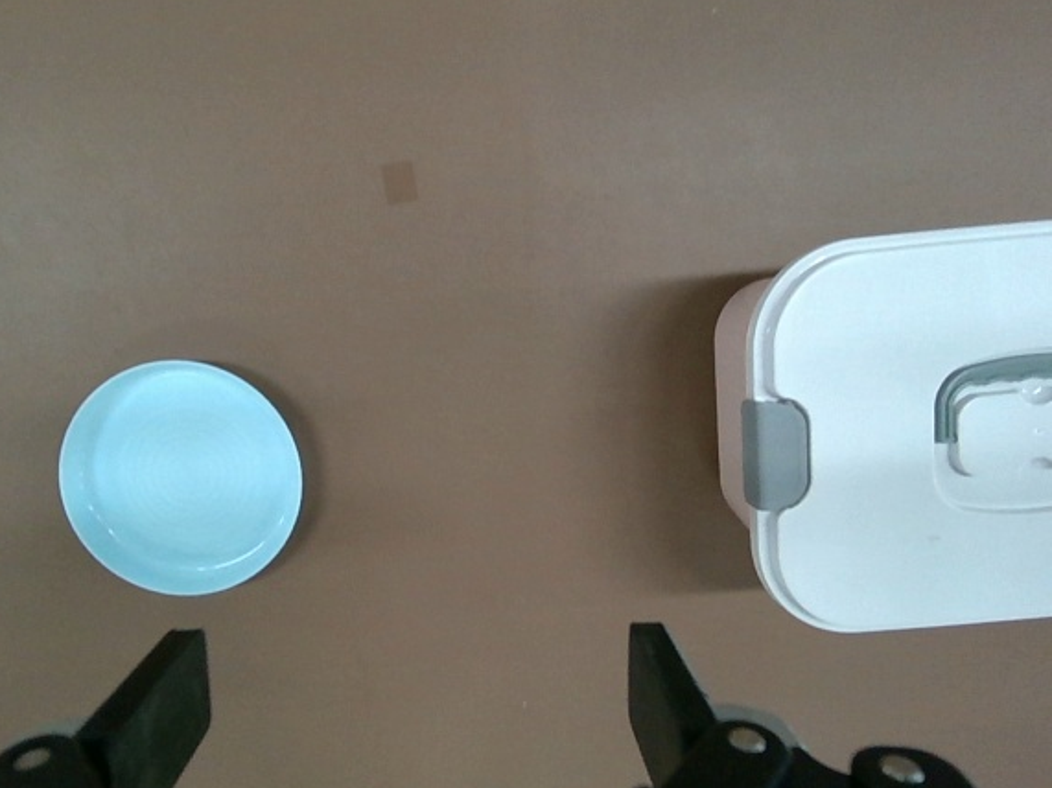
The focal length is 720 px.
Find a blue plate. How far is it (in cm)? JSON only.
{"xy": [181, 472], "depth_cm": 56.0}
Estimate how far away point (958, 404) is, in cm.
40.6
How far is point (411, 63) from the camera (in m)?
0.526
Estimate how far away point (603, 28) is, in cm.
52.4
